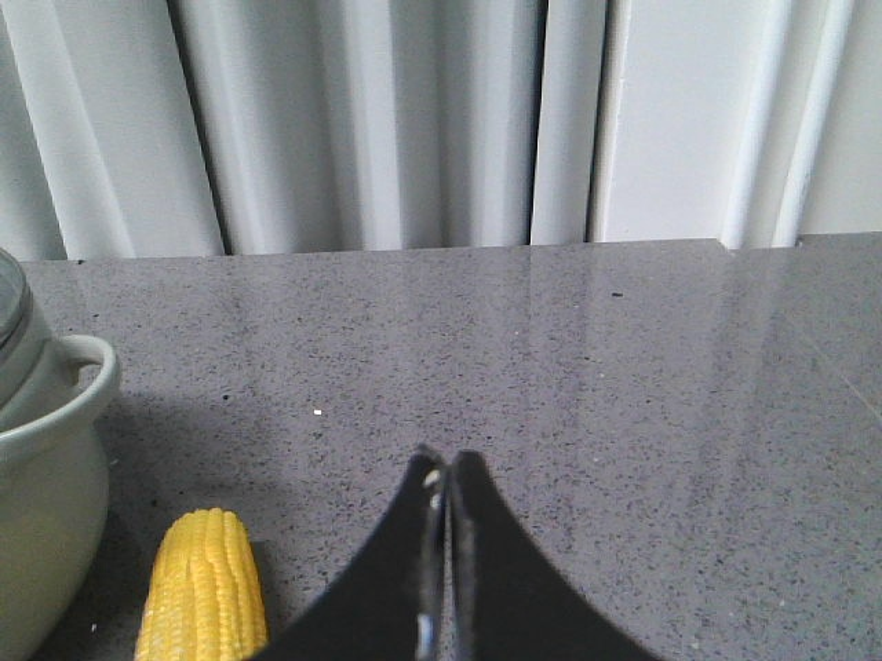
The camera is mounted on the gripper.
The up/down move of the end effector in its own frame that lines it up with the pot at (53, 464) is 0.082 metres down.
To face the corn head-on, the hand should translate 0.091 metres to the left and 0.125 metres down.
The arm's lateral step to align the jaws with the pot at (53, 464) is 0.158 metres to the left.
